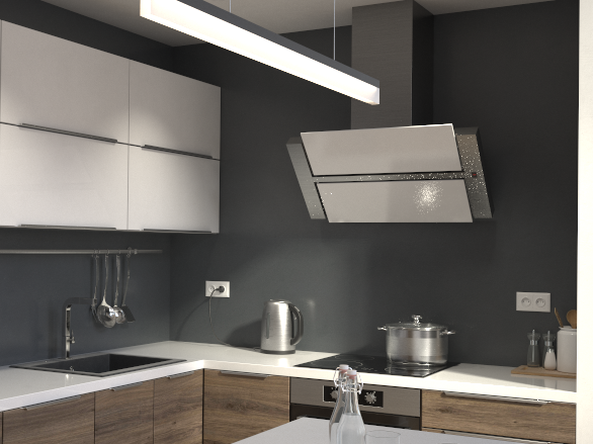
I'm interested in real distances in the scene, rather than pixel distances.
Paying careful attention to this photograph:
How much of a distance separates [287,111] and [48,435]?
2.19 m

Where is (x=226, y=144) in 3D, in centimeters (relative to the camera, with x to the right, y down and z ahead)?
(-38, -42, 485)

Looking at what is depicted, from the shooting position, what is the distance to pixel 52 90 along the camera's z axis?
3.65 metres

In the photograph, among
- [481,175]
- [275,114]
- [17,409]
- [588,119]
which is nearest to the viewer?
[17,409]

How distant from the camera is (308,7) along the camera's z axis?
4211 mm

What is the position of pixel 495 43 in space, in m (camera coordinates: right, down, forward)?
(0.91, -0.82, 4.23)

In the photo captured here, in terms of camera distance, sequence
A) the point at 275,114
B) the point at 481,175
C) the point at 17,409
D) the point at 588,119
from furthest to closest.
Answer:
1. the point at 275,114
2. the point at 481,175
3. the point at 588,119
4. the point at 17,409

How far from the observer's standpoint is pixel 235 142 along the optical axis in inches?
190

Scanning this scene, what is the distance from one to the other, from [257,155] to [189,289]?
0.84 metres

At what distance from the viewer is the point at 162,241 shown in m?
4.92

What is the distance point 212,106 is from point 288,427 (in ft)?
8.18

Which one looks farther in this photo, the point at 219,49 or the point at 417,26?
the point at 219,49

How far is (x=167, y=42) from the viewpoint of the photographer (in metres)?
4.93

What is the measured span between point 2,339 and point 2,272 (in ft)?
0.95

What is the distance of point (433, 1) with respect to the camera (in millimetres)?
4126

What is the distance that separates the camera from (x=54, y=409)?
324cm

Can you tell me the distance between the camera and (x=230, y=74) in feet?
15.9

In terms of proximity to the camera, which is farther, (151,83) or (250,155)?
(250,155)

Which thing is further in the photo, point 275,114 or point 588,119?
point 275,114

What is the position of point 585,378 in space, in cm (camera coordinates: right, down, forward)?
(108, 59, 344)

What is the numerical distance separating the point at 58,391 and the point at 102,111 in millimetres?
1315

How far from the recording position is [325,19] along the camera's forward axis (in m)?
4.44

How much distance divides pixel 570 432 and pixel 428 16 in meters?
1.99
